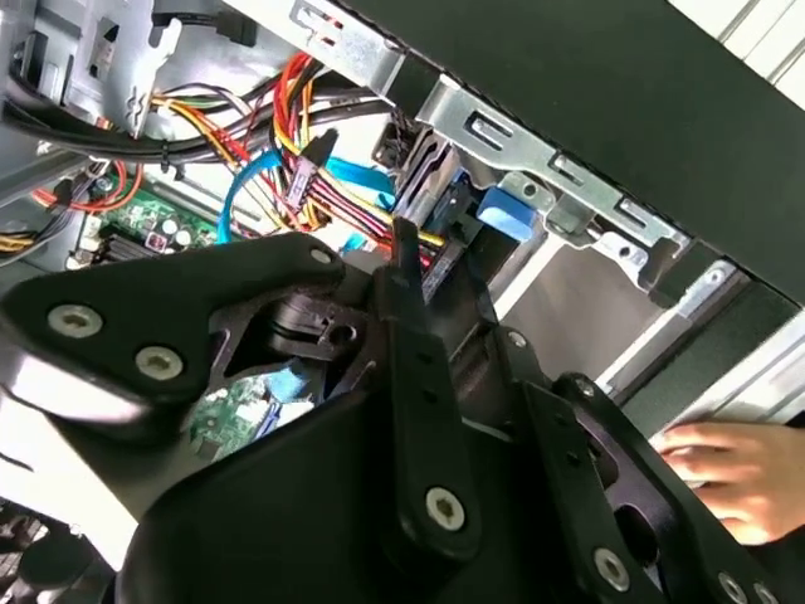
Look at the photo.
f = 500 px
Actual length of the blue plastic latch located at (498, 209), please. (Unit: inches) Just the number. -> 0.6
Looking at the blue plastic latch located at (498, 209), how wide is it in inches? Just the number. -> 0.4
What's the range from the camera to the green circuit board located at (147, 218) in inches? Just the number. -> 11.9
